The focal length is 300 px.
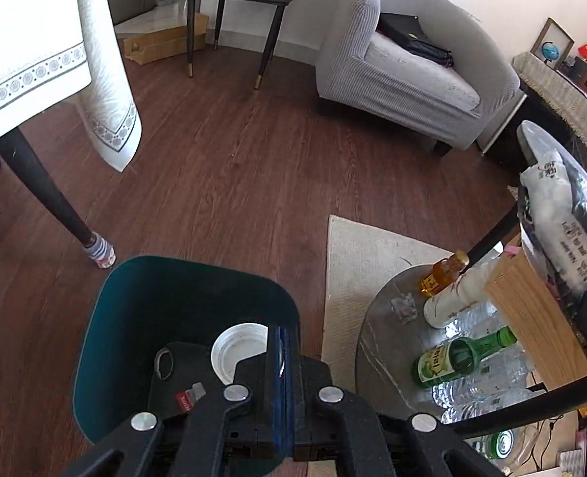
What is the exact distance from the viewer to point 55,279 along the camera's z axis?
50.7 cm

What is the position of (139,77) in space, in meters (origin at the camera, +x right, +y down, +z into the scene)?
(-0.644, -0.702, 1.034)

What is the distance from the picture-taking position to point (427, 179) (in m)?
1.065

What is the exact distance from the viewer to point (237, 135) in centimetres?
91.7

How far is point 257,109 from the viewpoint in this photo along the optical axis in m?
1.038

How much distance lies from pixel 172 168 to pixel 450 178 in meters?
1.059

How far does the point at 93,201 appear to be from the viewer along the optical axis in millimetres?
646

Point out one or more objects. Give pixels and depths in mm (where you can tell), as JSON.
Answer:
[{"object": "white lid", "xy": [238, 352]}, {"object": "teal bin", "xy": [123, 325], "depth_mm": 332}]

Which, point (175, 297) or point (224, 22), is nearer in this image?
point (175, 297)

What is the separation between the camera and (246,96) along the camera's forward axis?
3.546 feet

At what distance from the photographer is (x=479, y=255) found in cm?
49.3

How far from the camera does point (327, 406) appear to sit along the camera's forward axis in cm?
7.1

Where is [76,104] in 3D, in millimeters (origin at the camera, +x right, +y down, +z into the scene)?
(-290, -189, 299)

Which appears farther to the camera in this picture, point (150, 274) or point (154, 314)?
point (154, 314)

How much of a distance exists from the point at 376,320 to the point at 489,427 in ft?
0.948

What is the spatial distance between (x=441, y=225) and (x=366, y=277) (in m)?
0.412

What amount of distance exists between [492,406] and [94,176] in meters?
1.017

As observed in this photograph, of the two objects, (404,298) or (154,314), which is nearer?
(154,314)
